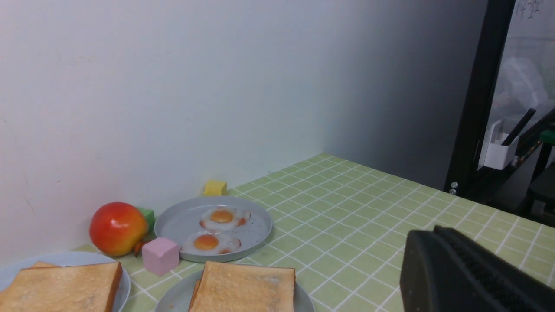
Determine the vector, in centimetres, from the camera's origin to the fried egg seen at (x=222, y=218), with components along x right, y down, z forward.
(-10.4, 10.4, 70.6)
